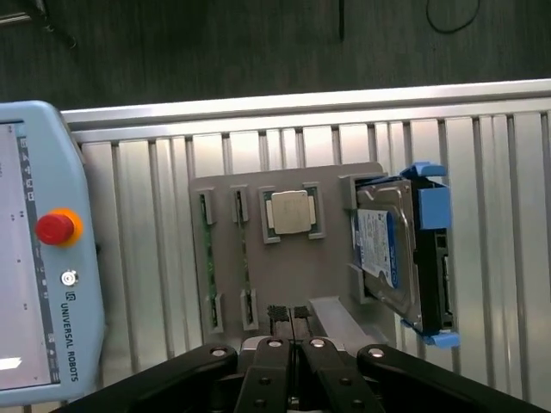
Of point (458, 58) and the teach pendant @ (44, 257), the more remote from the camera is point (458, 58).
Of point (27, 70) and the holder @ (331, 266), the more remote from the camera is point (27, 70).
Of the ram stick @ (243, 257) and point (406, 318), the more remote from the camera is the ram stick @ (243, 257).
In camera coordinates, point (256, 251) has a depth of 36 centimeters.
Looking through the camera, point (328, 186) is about 37 centimeters away.
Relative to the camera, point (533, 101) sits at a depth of 38 centimeters.
